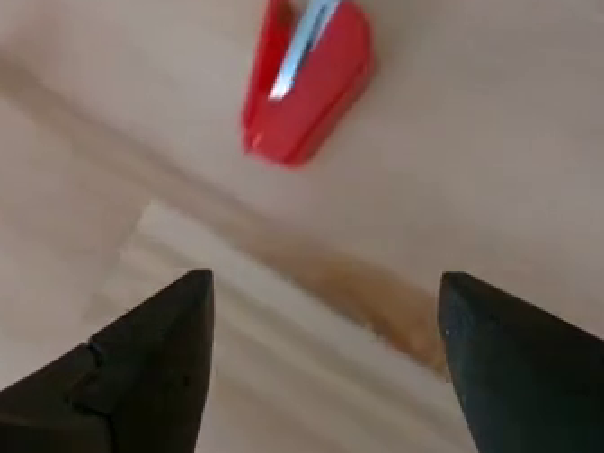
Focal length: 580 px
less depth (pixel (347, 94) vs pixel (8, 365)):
pixel (347, 94)
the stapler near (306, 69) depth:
12.7 cm
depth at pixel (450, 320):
10.3 cm
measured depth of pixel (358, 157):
14.2 cm
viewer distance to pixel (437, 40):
13.7 cm
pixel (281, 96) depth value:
12.9 cm
